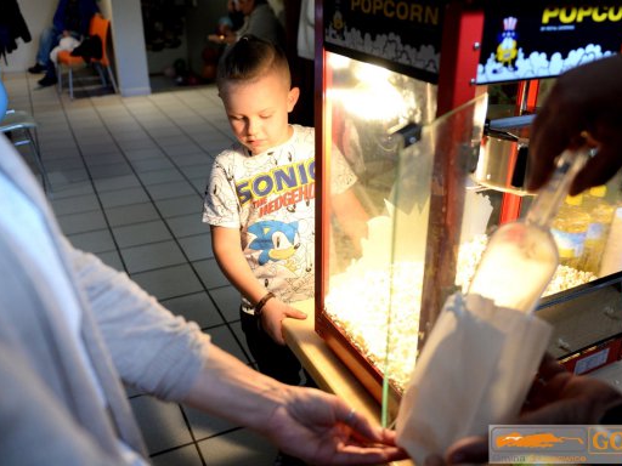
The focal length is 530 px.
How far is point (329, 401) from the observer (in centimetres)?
74

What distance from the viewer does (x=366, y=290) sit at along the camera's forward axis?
880 mm

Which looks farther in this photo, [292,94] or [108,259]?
[108,259]

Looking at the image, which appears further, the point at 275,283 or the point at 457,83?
the point at 275,283

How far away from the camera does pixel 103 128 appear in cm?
525

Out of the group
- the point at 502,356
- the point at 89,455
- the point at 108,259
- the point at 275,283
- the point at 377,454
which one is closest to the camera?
the point at 89,455

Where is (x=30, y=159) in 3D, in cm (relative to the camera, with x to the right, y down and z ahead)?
(-235, -62, 445)

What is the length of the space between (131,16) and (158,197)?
3604 millimetres

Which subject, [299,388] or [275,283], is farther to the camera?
[275,283]

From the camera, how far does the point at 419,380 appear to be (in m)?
0.60

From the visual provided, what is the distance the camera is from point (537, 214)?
58 centimetres

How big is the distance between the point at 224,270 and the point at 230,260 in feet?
0.12

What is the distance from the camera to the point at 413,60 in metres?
0.62

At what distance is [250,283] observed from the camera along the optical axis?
1.24 metres

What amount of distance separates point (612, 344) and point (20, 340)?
931 mm

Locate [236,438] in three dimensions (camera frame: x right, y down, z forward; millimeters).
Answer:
(-243, 670, 1729)

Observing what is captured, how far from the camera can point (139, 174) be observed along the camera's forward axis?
400cm

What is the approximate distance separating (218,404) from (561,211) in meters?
0.64

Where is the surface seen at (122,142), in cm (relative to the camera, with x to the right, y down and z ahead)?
(-170, -82, 478)

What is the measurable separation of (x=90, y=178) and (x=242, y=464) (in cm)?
291

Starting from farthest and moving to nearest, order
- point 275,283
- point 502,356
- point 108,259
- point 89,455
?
point 108,259, point 275,283, point 502,356, point 89,455

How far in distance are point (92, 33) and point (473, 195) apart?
7.05 meters

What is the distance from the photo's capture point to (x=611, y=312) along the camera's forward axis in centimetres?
94
